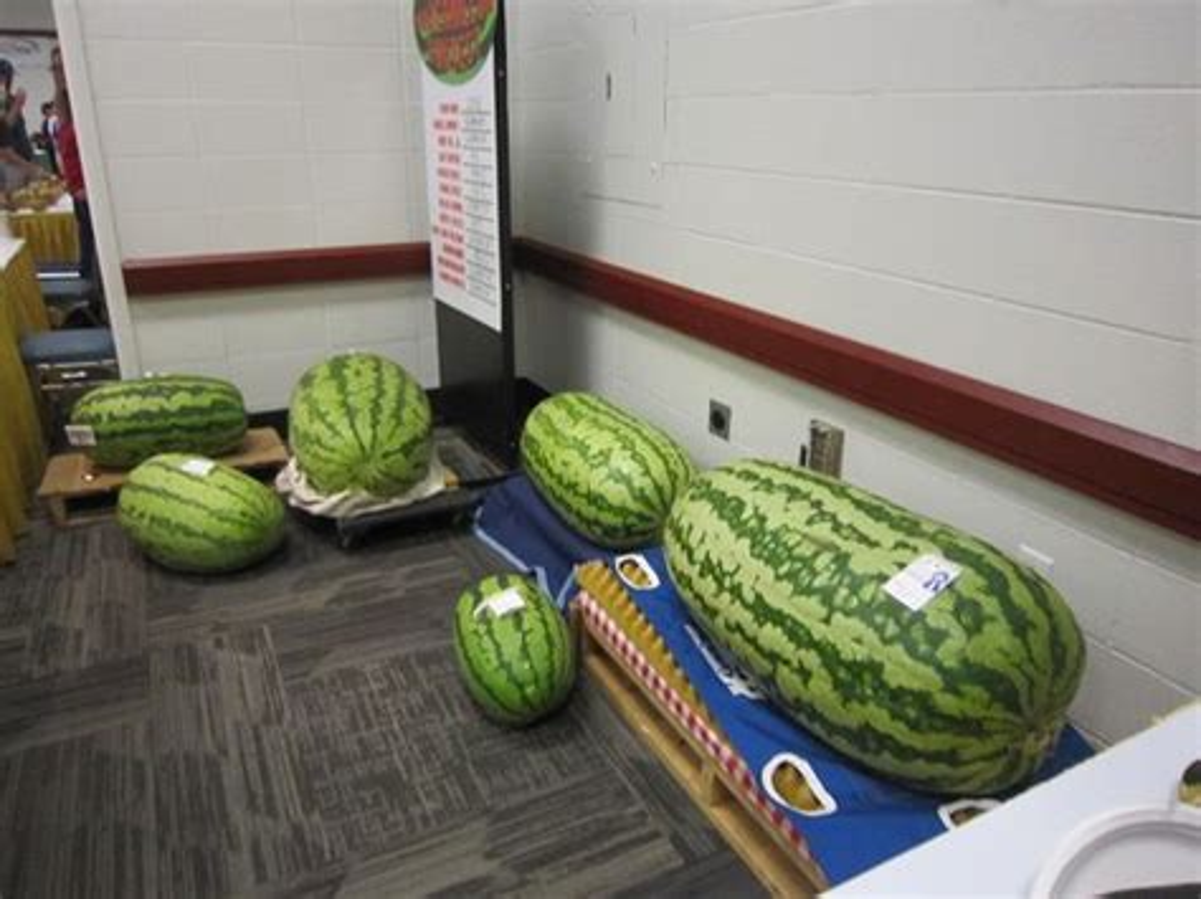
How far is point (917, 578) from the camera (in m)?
1.339
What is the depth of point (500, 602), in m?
1.924
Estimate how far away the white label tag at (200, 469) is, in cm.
250.0
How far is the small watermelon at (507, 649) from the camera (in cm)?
186.8
